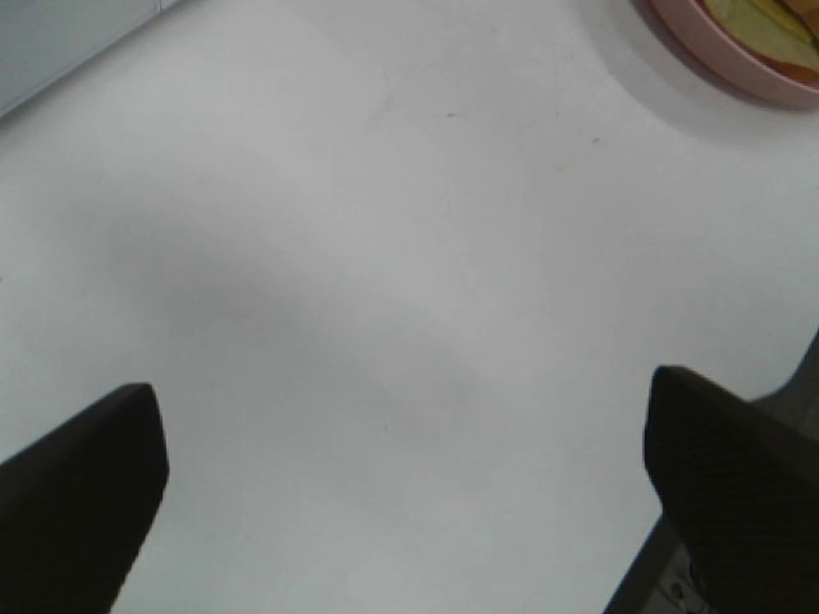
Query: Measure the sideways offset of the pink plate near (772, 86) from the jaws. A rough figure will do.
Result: Right 20 centimetres
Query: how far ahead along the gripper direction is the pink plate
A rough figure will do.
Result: Around 25 centimetres
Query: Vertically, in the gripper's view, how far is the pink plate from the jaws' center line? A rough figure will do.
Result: Up 5 centimetres
